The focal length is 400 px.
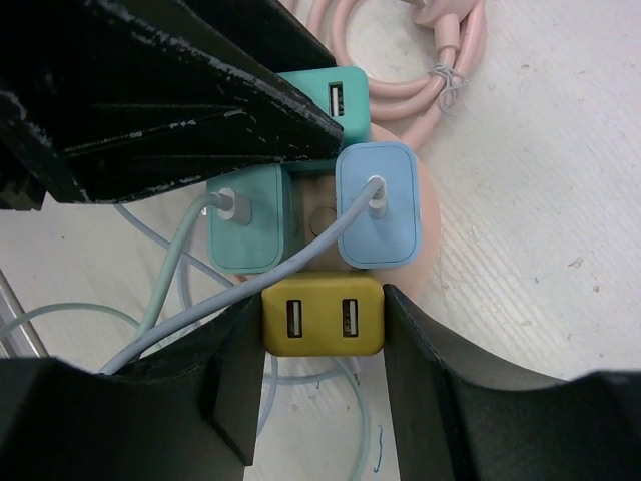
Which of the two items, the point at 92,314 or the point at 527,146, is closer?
the point at 527,146

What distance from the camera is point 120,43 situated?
81mm

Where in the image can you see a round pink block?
[427,215]

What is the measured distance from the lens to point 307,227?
0.159 metres

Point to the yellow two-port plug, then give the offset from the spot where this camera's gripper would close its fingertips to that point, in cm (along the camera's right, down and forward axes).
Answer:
(323, 316), offset (0.0, 0.4, -2.2)

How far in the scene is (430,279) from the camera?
0.199m

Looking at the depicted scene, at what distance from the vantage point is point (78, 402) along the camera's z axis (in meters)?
0.042

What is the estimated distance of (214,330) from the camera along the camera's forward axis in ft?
0.322

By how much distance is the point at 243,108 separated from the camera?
10.6cm

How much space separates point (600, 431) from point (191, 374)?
0.193 feet

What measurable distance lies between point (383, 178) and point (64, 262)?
0.682 ft

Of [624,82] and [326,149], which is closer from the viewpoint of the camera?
[326,149]

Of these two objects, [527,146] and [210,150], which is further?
[527,146]

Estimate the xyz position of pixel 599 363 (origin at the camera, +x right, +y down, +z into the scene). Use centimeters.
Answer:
(12.9, 5.5, 18.5)

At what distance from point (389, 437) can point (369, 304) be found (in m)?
0.108

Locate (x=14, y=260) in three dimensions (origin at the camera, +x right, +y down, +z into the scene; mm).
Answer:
(-194, 8, 240)

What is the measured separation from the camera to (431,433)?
7.4cm

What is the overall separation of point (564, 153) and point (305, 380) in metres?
0.174

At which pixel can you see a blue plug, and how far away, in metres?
[377, 205], 0.126 metres

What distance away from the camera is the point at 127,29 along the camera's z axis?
7.7 cm
